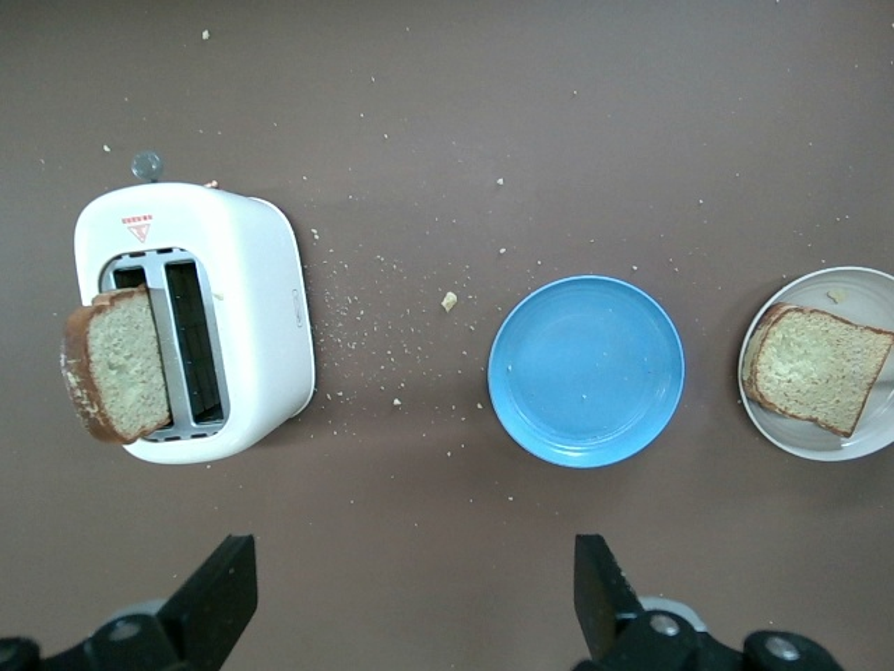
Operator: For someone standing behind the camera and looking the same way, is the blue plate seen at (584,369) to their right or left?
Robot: right
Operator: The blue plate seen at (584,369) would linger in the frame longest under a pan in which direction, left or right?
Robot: right
